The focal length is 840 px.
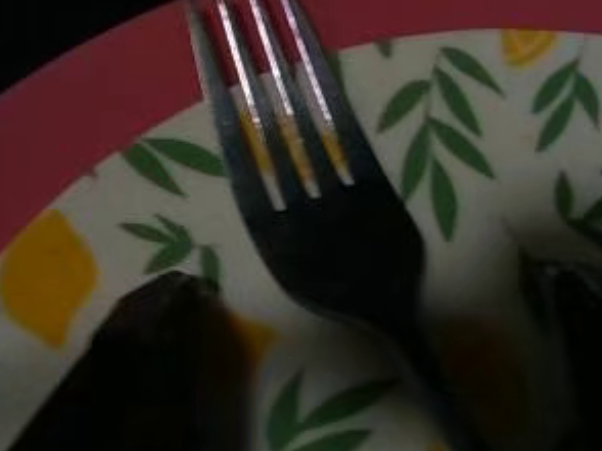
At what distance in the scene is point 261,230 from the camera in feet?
0.36

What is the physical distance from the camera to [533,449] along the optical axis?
10.1 cm

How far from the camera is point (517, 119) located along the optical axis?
0.12 metres

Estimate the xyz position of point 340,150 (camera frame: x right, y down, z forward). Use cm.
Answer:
(0.5, -1.0, 11.5)

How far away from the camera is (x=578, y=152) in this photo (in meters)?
0.12

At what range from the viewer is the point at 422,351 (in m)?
0.10

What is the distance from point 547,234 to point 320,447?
42mm

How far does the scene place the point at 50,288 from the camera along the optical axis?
10.7 cm

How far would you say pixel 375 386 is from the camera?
4.16 inches

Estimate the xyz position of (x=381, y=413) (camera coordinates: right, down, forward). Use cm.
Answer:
(1.0, 2.3, 10.4)

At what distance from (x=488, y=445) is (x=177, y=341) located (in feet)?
0.13

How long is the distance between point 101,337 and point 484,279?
5.0 cm

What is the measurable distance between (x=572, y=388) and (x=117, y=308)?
0.05 meters

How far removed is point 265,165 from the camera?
0.374 ft

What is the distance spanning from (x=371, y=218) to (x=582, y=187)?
0.03 m

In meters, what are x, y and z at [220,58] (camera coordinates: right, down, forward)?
(-0.012, -0.024, 0.119)

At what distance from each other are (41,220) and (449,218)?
0.05 m

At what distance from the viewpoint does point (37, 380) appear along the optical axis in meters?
0.10
